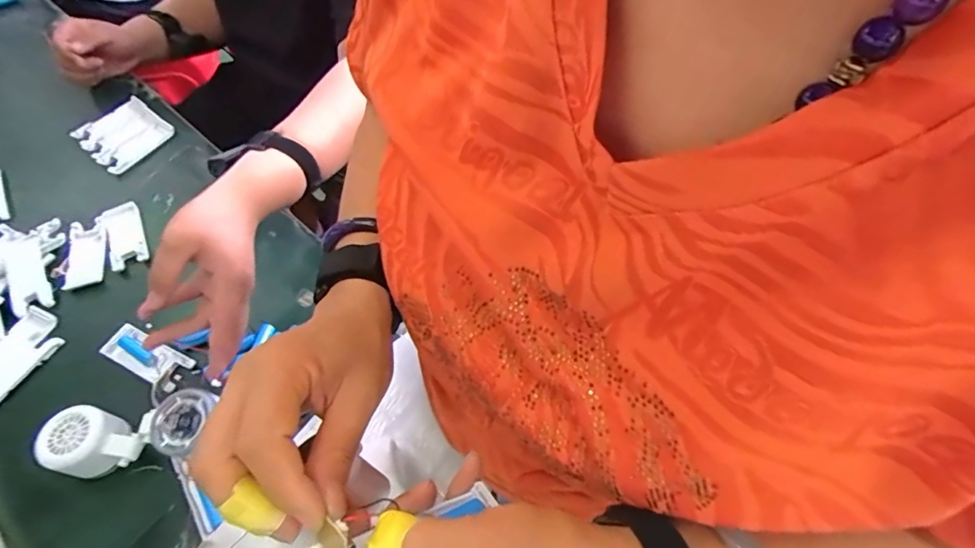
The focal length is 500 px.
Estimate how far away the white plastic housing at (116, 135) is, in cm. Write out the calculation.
Edges: (91, 157), (153, 111)
Actual size ≈ 11.3 cm
Apparent size = √((153 − 91)² + (157 − 111)²) = 77 px
Distance from the camera = focal length × actual size ÷ apparent size = 500 × 11.3 ÷ 77 = 73.4 cm
